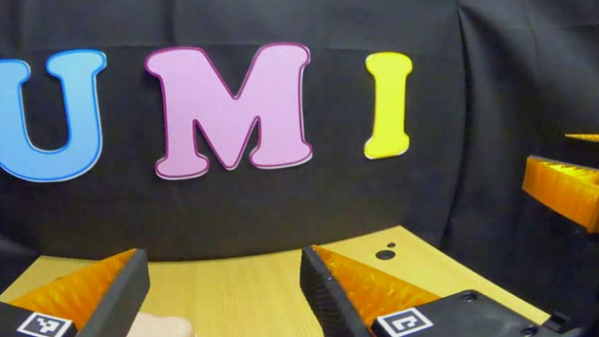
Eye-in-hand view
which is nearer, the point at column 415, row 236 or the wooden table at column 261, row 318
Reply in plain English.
Between the point at column 415, row 236 and the wooden table at column 261, row 318, the one that comes first in depth is the wooden table at column 261, row 318.
